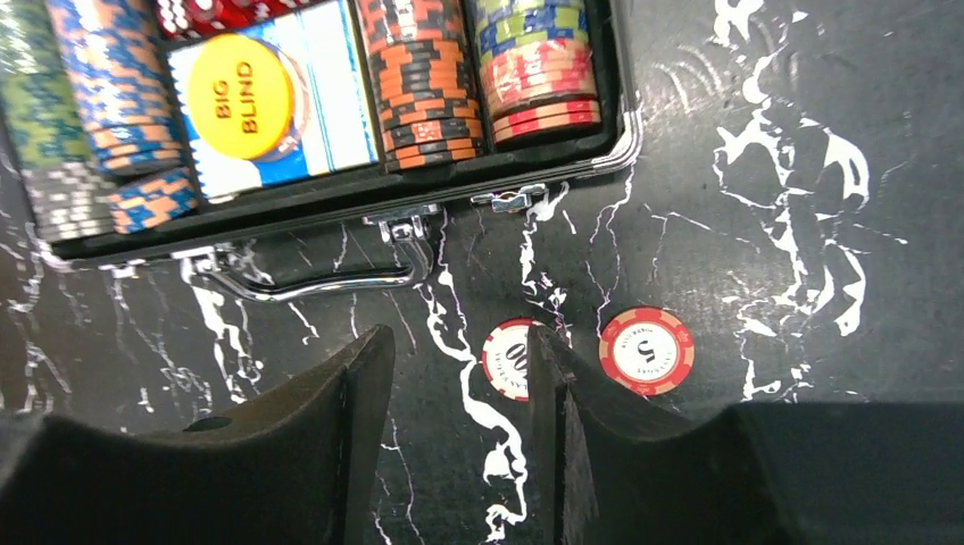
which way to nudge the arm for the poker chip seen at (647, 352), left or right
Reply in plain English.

Right!

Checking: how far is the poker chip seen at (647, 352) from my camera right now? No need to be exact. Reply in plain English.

Maybe 22 centimeters.

